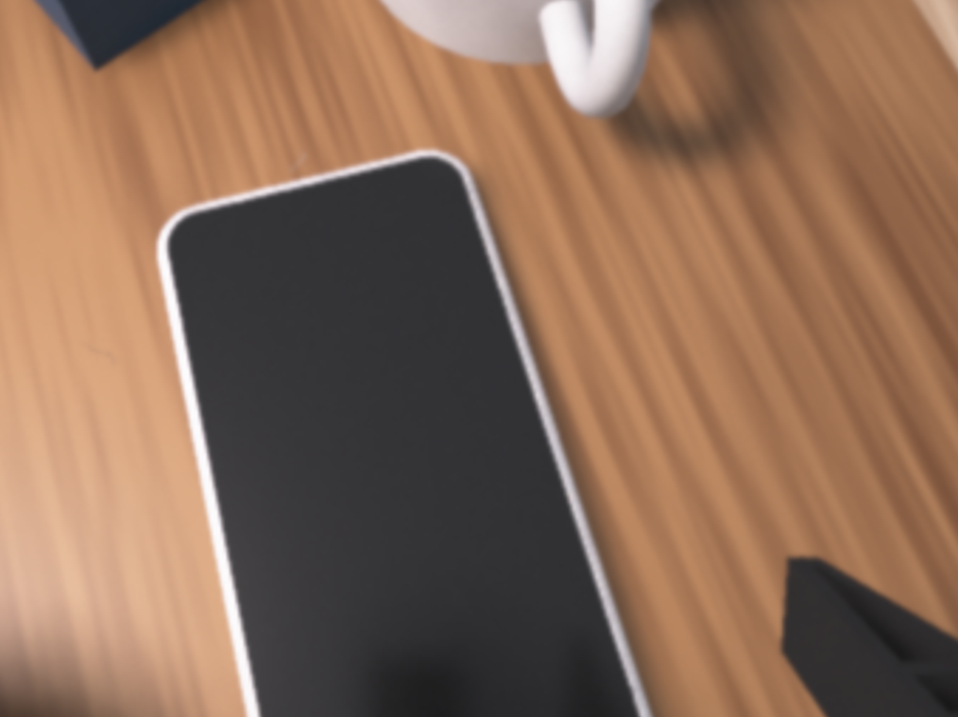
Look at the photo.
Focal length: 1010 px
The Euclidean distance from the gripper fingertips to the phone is 3.2 inches.
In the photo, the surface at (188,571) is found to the left of the gripper.
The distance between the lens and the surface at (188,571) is 7.9 inches.
